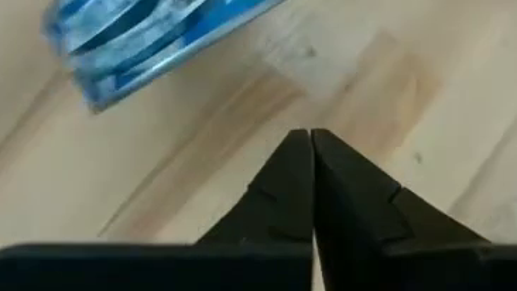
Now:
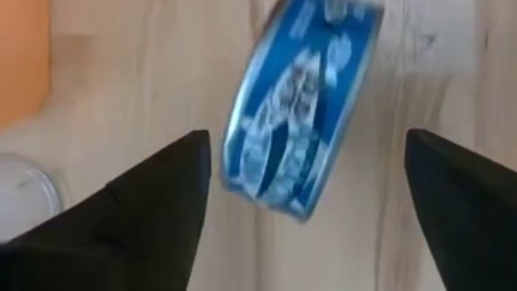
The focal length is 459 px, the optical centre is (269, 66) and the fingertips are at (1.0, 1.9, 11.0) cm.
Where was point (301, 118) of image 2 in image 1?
[176, 6]
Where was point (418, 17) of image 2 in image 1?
[316, 28]
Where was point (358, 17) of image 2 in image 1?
out of view
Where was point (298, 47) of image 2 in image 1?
out of view
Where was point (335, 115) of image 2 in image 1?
[210, 25]
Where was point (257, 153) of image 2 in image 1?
[107, 9]
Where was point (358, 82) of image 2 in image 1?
[248, 16]
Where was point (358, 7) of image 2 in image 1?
out of view
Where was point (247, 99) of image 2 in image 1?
out of view
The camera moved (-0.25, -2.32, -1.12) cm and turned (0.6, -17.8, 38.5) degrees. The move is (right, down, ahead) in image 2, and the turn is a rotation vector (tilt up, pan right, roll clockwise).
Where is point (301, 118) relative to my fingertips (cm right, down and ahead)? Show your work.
Match in image 1: (176, 6)
Lens distortion: small
Without the rotation = (176, 6) rotated by (-0.6, 17.8, -38.5) degrees = (295, 35)
Parallax in y = 35 - 118 = -83 px
Pixels from centre = 35 - 66 = -31 px
Depth = (focal length · move down - pixels from centre · move ahead) / parallax = (459 · (-2.32) - (-31) · (-1.12)) / (-83) = (-1064.88 - 34.72) / (-83) = -1099.6 / (-83) = 13.2 cm
Right of the camera = (x - centre x) · depth / focal length = (301 - 269) · 13.2 / 459 = 0.9 cm
Down from the camera = (y - centre y) · depth / focal length = (118 - 66) · 13.2 / 459 = 1.5 cm
Offset = (right, down, depth) - fingertips = (0.9, 1.5, 13.2) - (1.0, 1.9, 11.0) = (-0.1, -0.4, 2.2) cm
If I closed now, would that point be between the fingertips? no
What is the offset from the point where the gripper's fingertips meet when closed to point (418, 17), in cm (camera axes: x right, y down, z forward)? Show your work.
Match in image 1: (316, 28)
Lens distortion: small
Without the rotation = (316, 28) rotated by (-0.6, 17.8, -38.5) degrees = (422, -41)
Parallax in y = -41 - 17 = -58 px
Pixels from centre = -41 - 66 = -107 px
Depth = (focal length · move down - pixels from centre · move ahead) / parallax = (459 · (-2.32) - (-107) · (-1.12)) / (-58) = (-1064.88 - 119.84) / (-58) = -1184.72 / (-58) = 20.4 cm
Right of the camera = (x - centre x) · depth / focal length = (418 - 269) · 20.4 / 459 = 6.6 cm
Down from the camera = (y - centre y) · depth / focal length = (17 - 66) · 20.4 / 459 = -2.2 cm
Offset = (right, down, depth) - fingertips = (6.6, -2.2, 20.4) - (1.0, 1.9, 11.0) = (5.6, -4.1, 9.4) cm
If I closed now, would that point be between the fingertips? no
